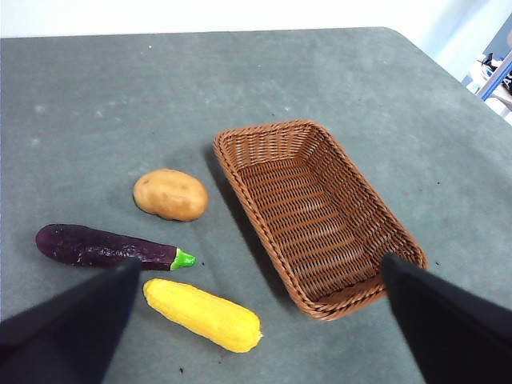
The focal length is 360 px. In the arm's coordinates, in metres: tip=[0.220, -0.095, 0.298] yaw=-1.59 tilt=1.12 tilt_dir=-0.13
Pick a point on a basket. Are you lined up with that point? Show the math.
Basket: at (316, 211)
Where the gripper would land, going straight down: below the image
Gap right in the image ≈ 0.146 m
Gap up in the image ≈ 0.276 m
Image right, in the arm's axes = (cos(yaw), sin(yaw)) = (cos(-1.59), sin(-1.59)) = (-0.019, -1.000)
Image up, in the arm's axes = (-sin(yaw), cos(yaw)) = (1.000, -0.019)
Move = gap right × image right + gap up × image up = 0.146 × (-0.019, -1.000) + 0.276 × (1.000, -0.019) = (0.273, -0.151) m
Target = tip + move = (0.220, -0.095) + (0.273, -0.151) = (0.493, -0.246) m
Distance to move = √(0.273² + (-0.151)²) = 0.312 m
Lined up (within 0.02 m)? 0.312 ≥ 0.02, so no
